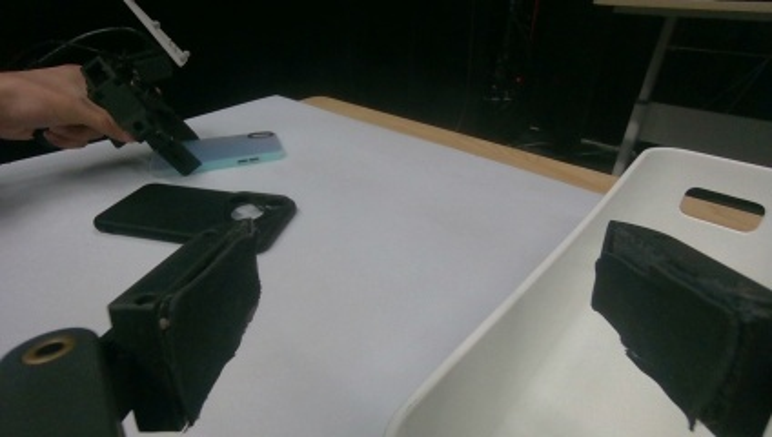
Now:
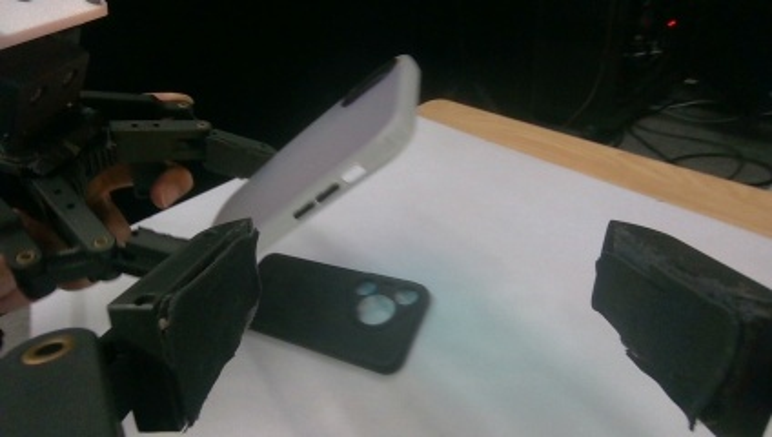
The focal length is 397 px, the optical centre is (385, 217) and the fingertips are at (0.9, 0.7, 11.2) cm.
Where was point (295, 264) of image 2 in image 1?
[175, 189]
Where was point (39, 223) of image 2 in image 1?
out of view
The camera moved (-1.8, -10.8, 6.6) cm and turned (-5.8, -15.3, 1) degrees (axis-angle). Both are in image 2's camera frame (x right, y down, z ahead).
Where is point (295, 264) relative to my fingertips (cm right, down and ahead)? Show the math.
Match in image 1: (175, 189)
Lens distortion: small
Corrected for the turn = (175, 189) rotated by (5.8, 15.3, -1) degrees = (294, 155)
Disparity in y = 155 − 264 = -109 px
Pixels from centre = 155 − 217 = -62 px
Depth = (focal length × move down − pixels from centre × move ahead) / disparity = (397 × (-10.8) − (-62) × 6.6) / (-109) = (-4287.6 − (-409.2)) / (-109) = -3878.4 / (-109) = 35.6 cm
Right of the camera = (x − centre x) × depth / focal length = (295 − 385) × 35.6 / 397 = -8.1 cm
Down from the camera = (y − centre y) × depth / focal length = (264 − 217) × 35.6 / 397 = 4.2 cm
Offset = (right, down, depth) − fingertips = (-8.1, 4.2, 35.6) − (0.9, 0.7, 11.2) = (-9.0, 3.5, 24.4) cm
Between the fingers? no
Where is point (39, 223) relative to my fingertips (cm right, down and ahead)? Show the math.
Match in image 1: out of view, so can't triangulate
Depth by eye ≈ 16.3 cm
Right of the camera ≈ -14.4 cm
Down from the camera ≈ 0.2 cm
Offset = (right, down, depth) − fingertips = (-14.4, 0.2, 16.3) − (0.9, 0.7, 11.2) = (-15.3, -0.5, 5.1) cm
Between the fingers? no
